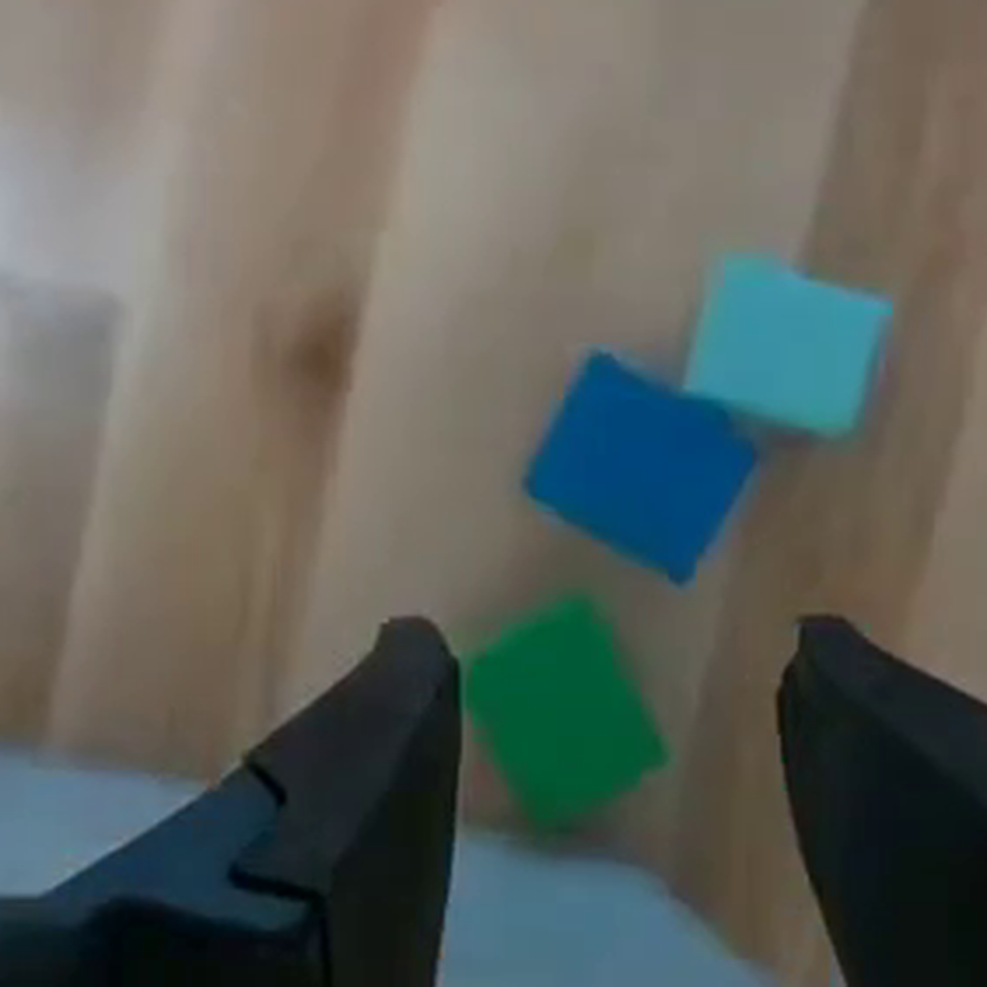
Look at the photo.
Measuring horizontal pixel position from the image's left edge, is the light-blue block at <789, 348> nearer to that edge than the blue block at <638, 463>?
A. no B. yes
A. no
So that the arms' paths don't cross, which object should the left-hand arm in the image handle, the light-blue block at <789, 348> or the green block at <561, 719>?
A. the green block B. the light-blue block
A. the green block
